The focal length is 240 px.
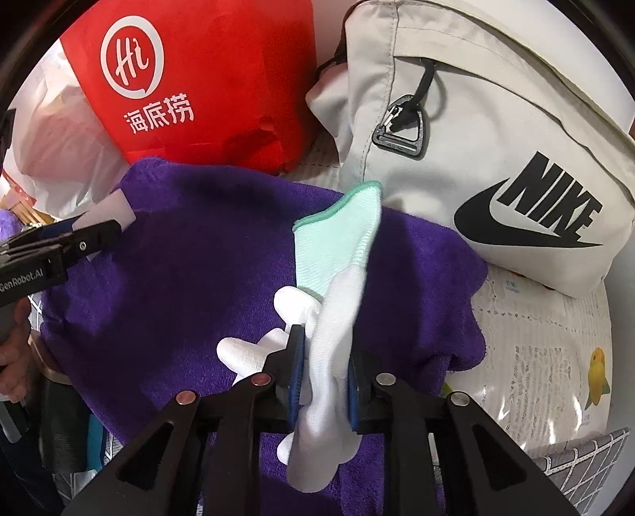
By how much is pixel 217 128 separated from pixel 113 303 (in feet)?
0.57

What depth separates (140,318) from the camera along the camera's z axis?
150mm

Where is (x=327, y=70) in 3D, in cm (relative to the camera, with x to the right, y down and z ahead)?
(0.4, -16.6, 15.2)

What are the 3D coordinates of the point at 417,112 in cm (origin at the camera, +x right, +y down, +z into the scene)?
(5.4, -9.0, 11.1)

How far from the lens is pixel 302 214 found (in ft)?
0.54

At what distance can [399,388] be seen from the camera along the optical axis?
7.2 cm

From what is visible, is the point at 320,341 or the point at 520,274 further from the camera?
the point at 520,274

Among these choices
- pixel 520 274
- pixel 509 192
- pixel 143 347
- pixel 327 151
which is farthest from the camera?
pixel 327 151

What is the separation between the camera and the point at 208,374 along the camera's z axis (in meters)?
0.13

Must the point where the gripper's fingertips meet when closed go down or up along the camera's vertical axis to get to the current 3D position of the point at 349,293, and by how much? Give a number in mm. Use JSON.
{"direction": "up", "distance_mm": 27}

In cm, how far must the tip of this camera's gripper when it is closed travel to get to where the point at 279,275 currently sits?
5.4

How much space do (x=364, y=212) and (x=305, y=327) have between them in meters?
0.06

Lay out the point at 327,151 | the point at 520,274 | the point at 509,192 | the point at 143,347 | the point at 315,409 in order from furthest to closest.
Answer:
the point at 327,151 > the point at 520,274 > the point at 143,347 > the point at 509,192 > the point at 315,409

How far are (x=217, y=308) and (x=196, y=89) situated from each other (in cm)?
16.0

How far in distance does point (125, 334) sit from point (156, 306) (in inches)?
1.58

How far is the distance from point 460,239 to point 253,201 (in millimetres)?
148

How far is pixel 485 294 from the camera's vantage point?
15.4cm

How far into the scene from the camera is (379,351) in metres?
0.13

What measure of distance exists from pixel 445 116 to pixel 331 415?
6.24 inches

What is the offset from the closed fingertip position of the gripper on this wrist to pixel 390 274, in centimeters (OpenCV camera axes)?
(4.0, -3.4, 1.5)

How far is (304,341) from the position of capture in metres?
0.11

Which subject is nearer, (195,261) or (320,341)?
(320,341)

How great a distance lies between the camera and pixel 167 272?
0.17 meters

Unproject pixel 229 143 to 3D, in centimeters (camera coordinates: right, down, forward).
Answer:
(-7.5, -10.2, 16.8)

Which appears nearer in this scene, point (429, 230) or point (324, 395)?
point (324, 395)

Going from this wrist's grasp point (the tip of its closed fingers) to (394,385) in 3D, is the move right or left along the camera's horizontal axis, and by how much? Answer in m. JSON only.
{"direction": "right", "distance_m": 0.023}

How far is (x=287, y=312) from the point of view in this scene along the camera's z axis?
0.413 feet
